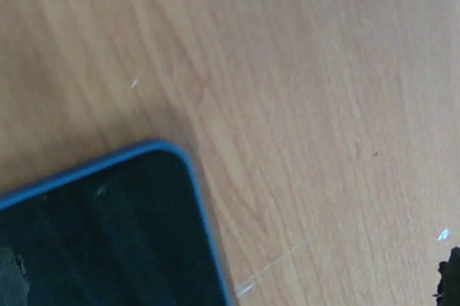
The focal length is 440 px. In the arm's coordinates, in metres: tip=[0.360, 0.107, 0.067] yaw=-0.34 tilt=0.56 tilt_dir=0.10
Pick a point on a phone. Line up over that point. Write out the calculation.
Phone: pixel (111, 276)
Spot straight below the gripper: (155, 198)
Error right in the picture ≈ -0.014 m
Error up in the picture ≈ -0.024 m
Picture right, in the arm's axes = (cos(yaw), sin(yaw)) = (cos(-0.34), sin(-0.34)) = (0.943, -0.333)
Picture up, in the arm's axes = (-sin(yaw), cos(yaw)) = (0.333, 0.943)
Move = error right · picture right + error up · picture up = -0.014 · (0.943, -0.333) + (-0.024) · (0.333, 0.943) = (-0.021, -0.018) m
Goal = tip + move = (0.360, 0.107) + (-0.021, -0.018) = (0.339, 0.089) m
Length of the move = √((-0.021)² + (-0.018)²) = 0.028 m
Lined up before moving (within 0.02 m)? 0.028 ≥ 0.02, so no
